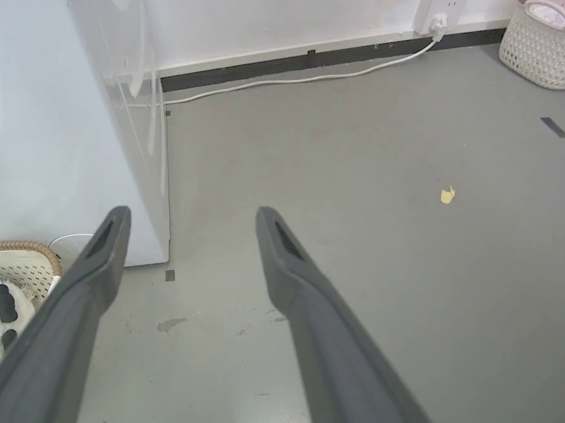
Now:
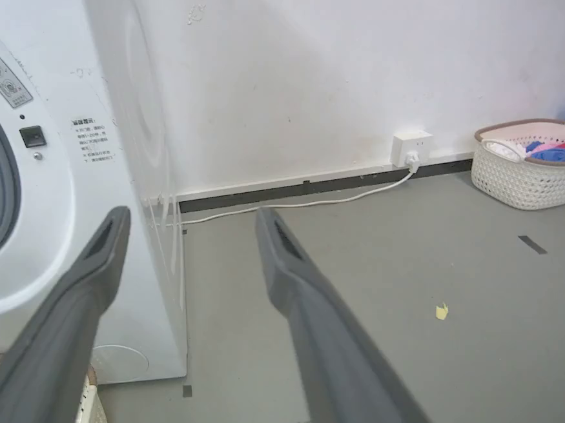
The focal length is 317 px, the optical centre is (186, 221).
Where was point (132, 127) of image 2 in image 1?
out of view
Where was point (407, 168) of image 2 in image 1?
[430, 36]
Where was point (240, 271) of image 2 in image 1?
[229, 159]
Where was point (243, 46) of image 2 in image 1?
out of view
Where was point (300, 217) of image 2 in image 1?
[300, 95]
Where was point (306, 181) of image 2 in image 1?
[311, 51]
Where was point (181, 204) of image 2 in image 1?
[162, 81]
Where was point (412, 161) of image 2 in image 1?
[438, 26]
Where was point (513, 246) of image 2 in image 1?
[533, 131]
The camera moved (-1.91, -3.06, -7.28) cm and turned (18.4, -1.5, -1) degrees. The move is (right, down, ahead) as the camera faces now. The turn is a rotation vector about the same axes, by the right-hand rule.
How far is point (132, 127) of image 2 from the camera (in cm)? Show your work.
In image 1: out of view, so can't triangulate
Depth ≈ 38.7 cm
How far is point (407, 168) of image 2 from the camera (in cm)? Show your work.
In image 1: (430, 36)
Lens distortion: too large to triangulate
Depth ≈ 93.0 cm
